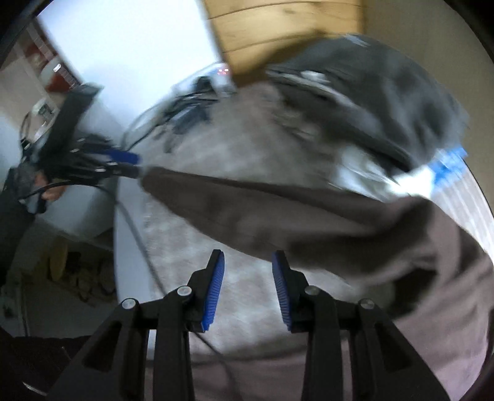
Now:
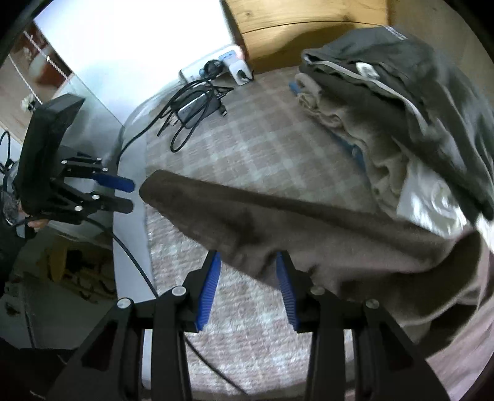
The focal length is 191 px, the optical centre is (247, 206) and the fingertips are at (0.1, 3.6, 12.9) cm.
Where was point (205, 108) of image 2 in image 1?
[195, 117]
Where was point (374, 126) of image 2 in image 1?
[320, 122]
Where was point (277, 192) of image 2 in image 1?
[244, 179]
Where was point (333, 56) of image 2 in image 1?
[293, 68]
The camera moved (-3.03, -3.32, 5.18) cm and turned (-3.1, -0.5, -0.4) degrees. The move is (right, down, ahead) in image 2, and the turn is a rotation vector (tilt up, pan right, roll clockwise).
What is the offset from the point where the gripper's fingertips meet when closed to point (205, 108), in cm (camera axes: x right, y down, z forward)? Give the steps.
In image 1: (195, 117)
Lens distortion: too large to triangulate
Depth ≈ 24.6 cm
Right of the camera ≈ -6.1 cm
Down from the camera ≈ -14.2 cm
Offset = (right, down, depth) - fingertips = (-6.1, -14.2, 24.6) - (0.1, 3.6, 12.9) = (-6.2, -17.8, 11.7) cm
Between the fingers? no
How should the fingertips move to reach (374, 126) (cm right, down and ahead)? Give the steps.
In image 1: (320, 122)
Lens distortion: too large to triangulate
Depth ≈ 13.7 cm
Right of the camera ≈ 11.9 cm
Down from the camera ≈ -7.5 cm
Offset = (right, down, depth) - fingertips = (11.9, -7.5, 13.7) - (0.1, 3.6, 12.9) = (11.8, -11.1, 0.8) cm
Between the fingers? no
